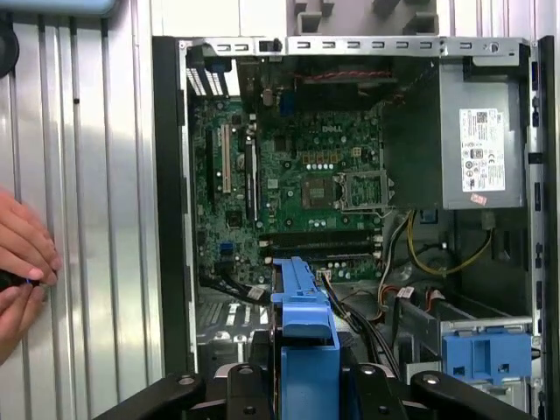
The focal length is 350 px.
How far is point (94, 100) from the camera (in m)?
0.458
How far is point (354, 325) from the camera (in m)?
0.406
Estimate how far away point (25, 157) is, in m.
0.453
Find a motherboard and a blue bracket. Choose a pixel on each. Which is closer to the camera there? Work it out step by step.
Motherboard: pixel (289, 185), depth: about 45.8 cm
Blue bracket: pixel (494, 354), depth: about 31.6 cm
Comparison: 31.6 < 45.8
Closer to the camera: blue bracket
